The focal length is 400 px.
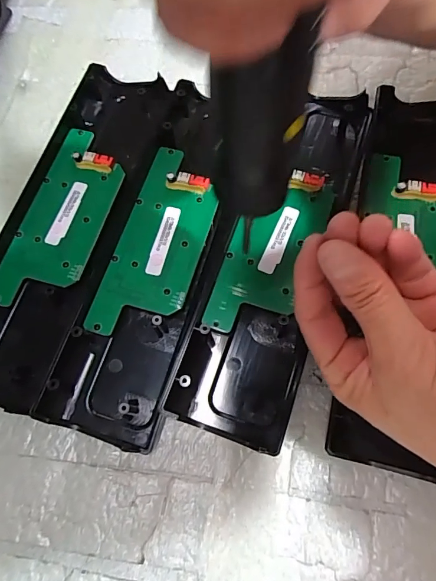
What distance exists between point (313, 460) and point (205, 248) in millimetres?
139

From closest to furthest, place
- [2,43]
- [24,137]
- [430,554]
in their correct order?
[430,554] → [24,137] → [2,43]

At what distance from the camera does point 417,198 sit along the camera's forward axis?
0.840 ft

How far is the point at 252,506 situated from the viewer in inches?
8.56

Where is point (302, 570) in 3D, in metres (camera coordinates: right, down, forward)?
(0.043, 0.142, 0.209)

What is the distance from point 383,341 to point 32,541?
20.8cm

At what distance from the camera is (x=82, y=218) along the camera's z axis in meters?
0.27

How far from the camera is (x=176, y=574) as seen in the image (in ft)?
0.69

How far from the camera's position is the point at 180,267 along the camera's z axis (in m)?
0.25

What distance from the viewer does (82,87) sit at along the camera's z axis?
29.9 centimetres

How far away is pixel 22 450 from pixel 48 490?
27 millimetres

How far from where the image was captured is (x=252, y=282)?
0.812 feet

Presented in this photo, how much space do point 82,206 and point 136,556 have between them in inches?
8.28

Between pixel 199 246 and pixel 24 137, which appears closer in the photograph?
pixel 199 246

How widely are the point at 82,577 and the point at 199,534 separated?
0.06 m

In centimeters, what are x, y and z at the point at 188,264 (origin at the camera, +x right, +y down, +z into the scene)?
(-1.9, -1.6, 25.4)

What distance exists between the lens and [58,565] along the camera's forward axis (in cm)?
21.3

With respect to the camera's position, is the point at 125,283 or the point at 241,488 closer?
the point at 241,488

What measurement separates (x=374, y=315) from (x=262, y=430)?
107 millimetres

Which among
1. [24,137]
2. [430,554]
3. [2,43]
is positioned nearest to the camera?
[430,554]

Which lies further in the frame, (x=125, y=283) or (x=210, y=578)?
(x=125, y=283)

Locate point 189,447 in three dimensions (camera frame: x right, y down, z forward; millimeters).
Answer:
(-16, 88, 228)

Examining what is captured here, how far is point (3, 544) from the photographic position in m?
0.22
